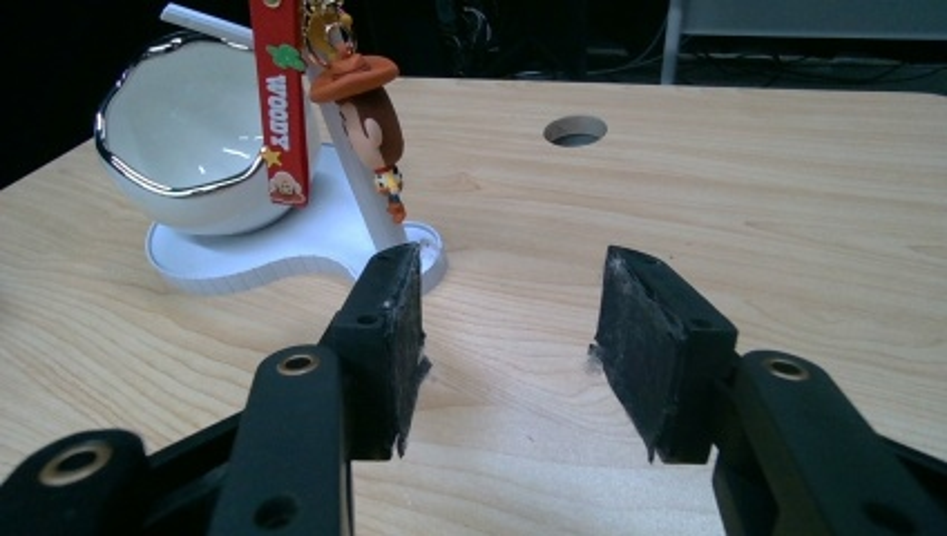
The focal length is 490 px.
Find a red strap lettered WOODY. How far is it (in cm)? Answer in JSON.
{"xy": [287, 161], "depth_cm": 22.0}
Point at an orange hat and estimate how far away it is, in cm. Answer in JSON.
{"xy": [356, 72], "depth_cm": 18.1}
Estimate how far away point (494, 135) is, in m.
0.402
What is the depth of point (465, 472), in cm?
20.4
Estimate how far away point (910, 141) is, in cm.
30.8
